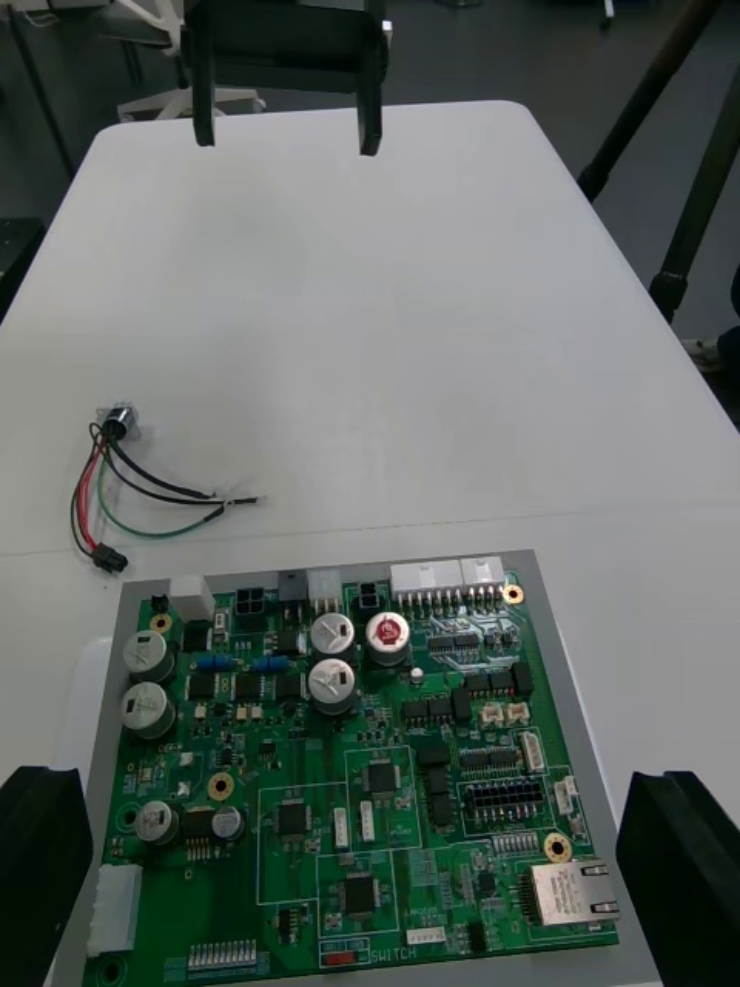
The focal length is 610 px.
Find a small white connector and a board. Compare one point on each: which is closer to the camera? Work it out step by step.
Small white connector: pixel (116, 896), depth: about 19.3 cm
Board: pixel (454, 796), depth: about 21.8 cm
Depths: 19.3 < 21.8
Closer to the camera: small white connector
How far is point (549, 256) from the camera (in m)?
0.720
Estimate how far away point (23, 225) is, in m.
2.018
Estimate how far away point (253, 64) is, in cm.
38.3
